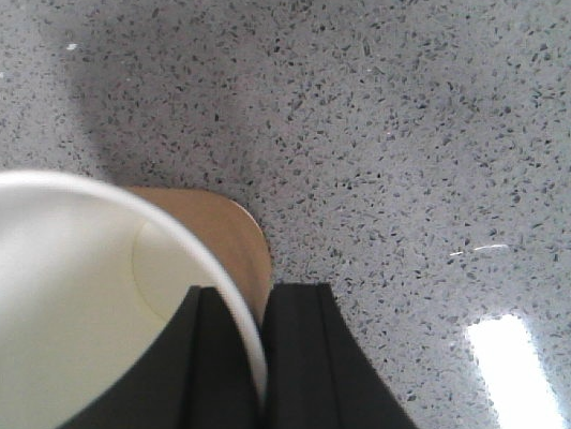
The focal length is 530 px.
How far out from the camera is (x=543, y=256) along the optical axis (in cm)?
20.5

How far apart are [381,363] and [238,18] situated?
154 millimetres

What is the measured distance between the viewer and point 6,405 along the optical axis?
0.128m

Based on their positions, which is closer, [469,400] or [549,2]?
[549,2]

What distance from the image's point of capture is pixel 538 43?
0.641 ft

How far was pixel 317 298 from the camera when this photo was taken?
4.11 inches

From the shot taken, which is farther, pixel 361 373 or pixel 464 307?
pixel 464 307

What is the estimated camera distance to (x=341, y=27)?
20.9 centimetres

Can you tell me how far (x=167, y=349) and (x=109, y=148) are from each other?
17.4 centimetres

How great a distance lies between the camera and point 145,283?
0.197m

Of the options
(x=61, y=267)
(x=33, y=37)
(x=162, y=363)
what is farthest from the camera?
(x=33, y=37)

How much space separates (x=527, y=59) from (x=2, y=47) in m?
0.229

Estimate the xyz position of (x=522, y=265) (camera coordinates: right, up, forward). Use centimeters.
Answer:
(8.9, -1.9, 20.7)

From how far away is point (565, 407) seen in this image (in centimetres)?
21.1

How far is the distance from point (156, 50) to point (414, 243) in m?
0.136

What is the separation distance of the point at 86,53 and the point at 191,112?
0.190 feet

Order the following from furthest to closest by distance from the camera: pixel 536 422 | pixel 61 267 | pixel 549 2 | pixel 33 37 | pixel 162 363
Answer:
pixel 33 37
pixel 536 422
pixel 549 2
pixel 61 267
pixel 162 363

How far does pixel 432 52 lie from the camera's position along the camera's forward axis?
0.203 meters

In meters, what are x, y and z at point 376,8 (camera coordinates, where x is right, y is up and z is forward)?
(0.035, 0.080, 0.205)

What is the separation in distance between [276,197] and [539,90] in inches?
4.20

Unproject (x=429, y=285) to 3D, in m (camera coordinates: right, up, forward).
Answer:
(0.057, -0.028, 0.216)

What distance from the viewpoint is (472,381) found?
217 millimetres

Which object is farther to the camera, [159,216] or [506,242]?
[506,242]
